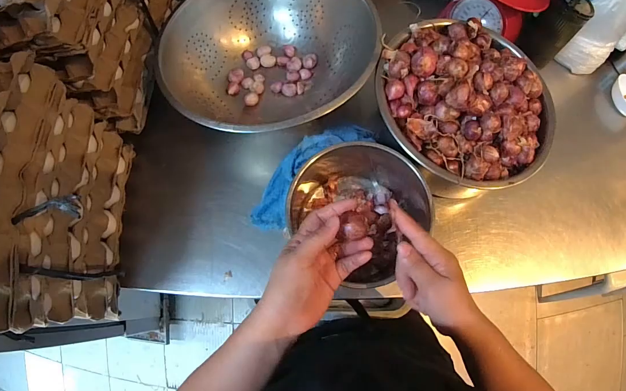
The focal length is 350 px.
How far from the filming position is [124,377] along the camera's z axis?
1288mm

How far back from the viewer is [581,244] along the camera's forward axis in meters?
0.511

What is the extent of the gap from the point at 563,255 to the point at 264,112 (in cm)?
59.7

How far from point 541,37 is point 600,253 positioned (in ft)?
1.468

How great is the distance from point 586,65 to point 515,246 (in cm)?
46.1

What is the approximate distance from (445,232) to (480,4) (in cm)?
44.2

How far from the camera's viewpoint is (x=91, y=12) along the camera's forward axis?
0.342 meters

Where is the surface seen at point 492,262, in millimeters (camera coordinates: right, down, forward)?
(292, 112, 518)

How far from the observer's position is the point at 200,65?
0.564 meters

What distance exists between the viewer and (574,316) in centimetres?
120.7

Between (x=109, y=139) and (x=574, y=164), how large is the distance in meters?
0.844

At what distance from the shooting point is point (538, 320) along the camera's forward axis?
123.6 centimetres

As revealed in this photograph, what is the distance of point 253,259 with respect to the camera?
522 millimetres

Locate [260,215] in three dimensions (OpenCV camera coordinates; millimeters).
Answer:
(-79, 30, 527)

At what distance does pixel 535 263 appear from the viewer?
51.1 centimetres

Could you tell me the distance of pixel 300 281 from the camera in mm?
319

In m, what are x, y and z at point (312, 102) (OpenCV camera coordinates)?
(-0.002, -0.160, 0.594)
